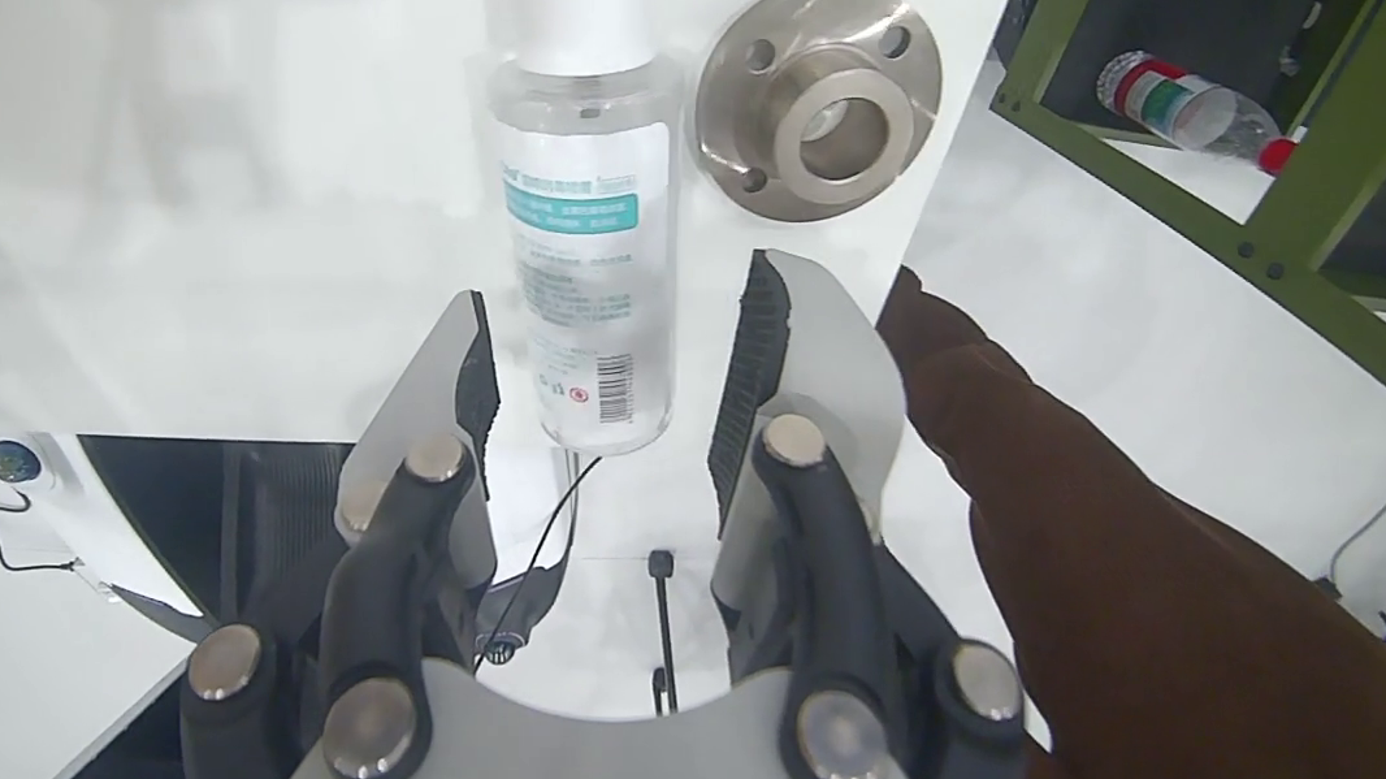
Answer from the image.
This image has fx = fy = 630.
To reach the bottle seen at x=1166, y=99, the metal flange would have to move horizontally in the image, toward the right.
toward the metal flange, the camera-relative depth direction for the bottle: closer
